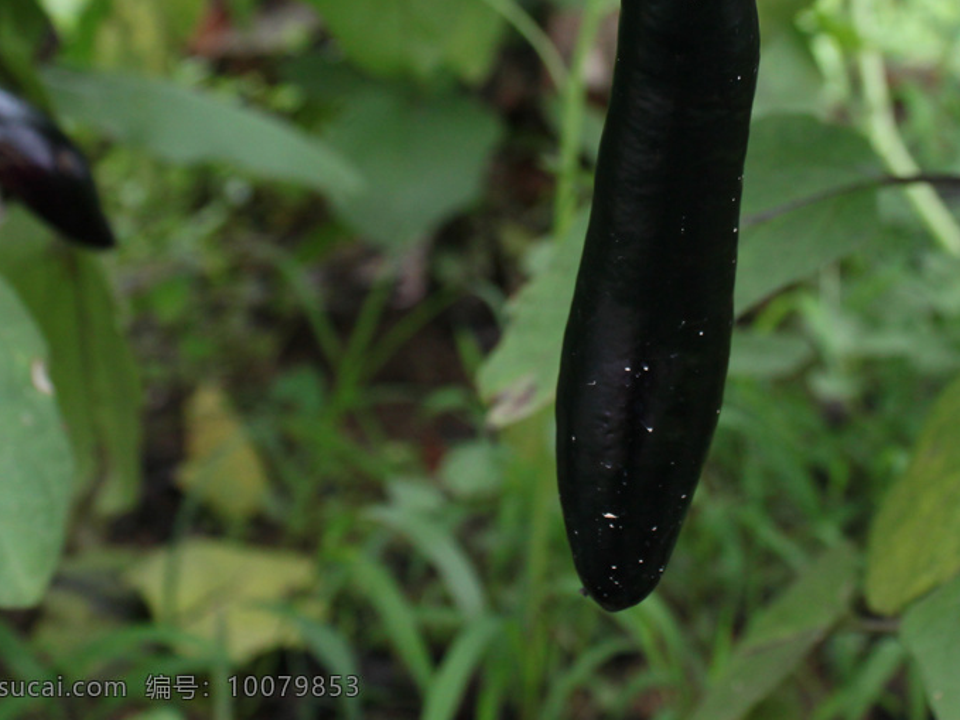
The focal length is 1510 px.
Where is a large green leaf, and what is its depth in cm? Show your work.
Pixel: (769, 246)
Opposite edges: (478, 376), (875, 156)
Size in pixels = sqrt((875 - 478)^2 + (376 - 156)^2) = 454 px
Actual size: about 15.9 cm
Depth = focal length * actual size / size in pixels = 1510 * 15.9 / 454 = 52.9 cm
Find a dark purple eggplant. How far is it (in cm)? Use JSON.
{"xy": [665, 164], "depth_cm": 33.6}
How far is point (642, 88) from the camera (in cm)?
33.4
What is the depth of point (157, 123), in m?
0.756
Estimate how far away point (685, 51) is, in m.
0.331
